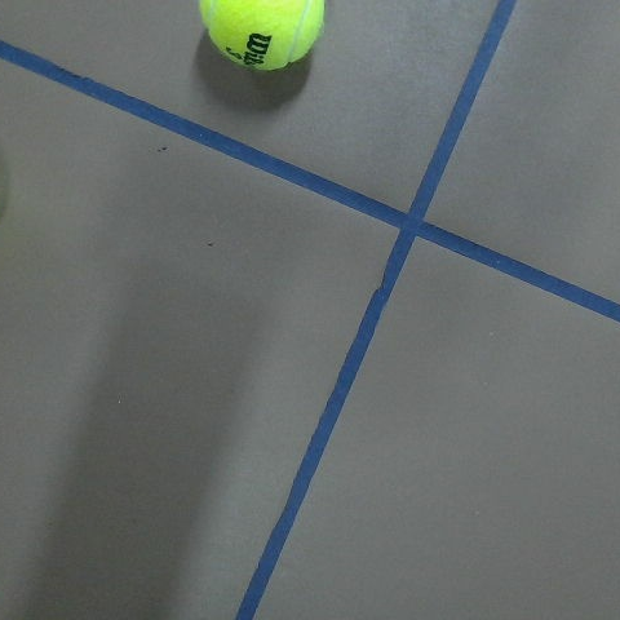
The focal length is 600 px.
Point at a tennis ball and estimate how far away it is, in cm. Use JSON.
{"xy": [264, 35], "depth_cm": 31.4}
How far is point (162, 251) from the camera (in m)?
0.367
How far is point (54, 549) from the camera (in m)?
0.369
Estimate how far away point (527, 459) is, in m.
0.375
